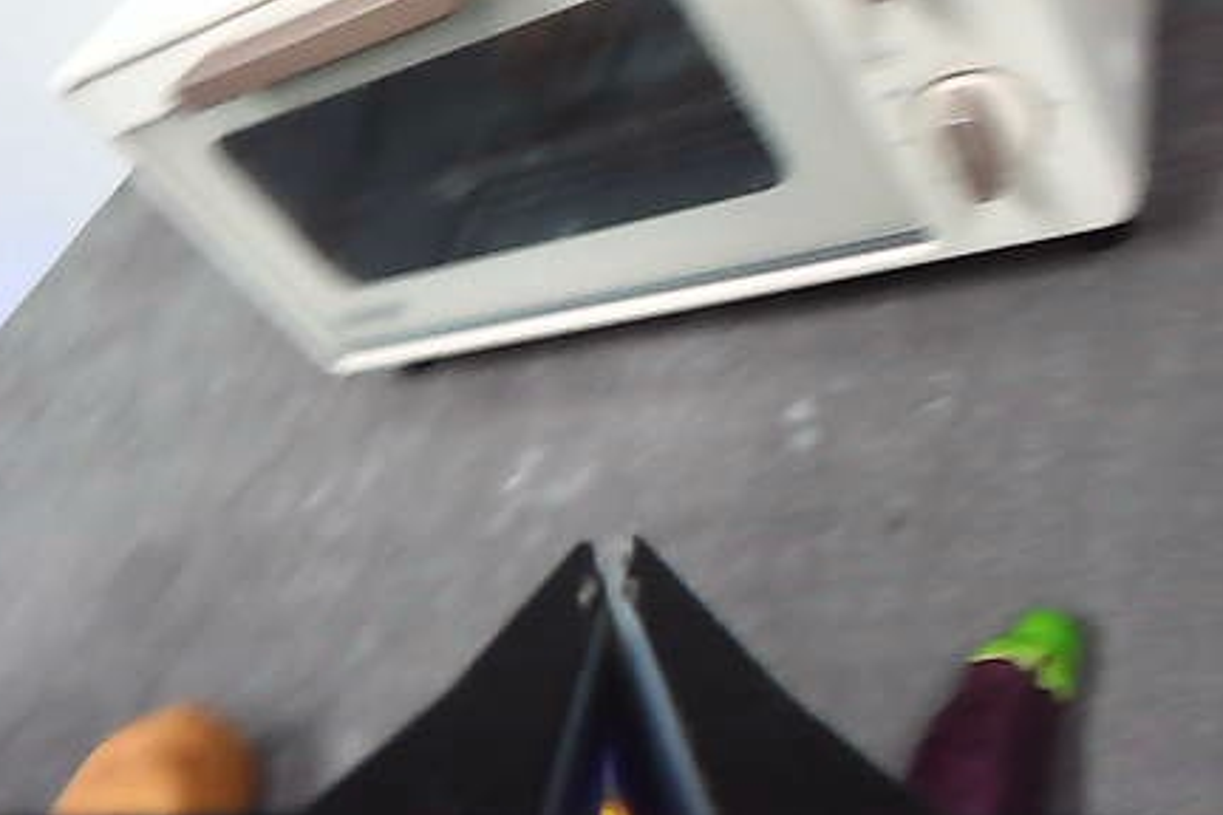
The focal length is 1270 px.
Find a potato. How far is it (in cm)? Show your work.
Position in the image: (159, 765)
Endpoints: (83, 764), (264, 764)
Size in pixels = 264 − 83 = 181 px
Physical size ≈ 5.9 cm
Depth = focal length × physical size / size in pixels = 1270 × 5.9 / 181 = 41.4 cm
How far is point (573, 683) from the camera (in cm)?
9.8
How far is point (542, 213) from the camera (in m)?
0.47
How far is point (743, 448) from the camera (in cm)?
45.2
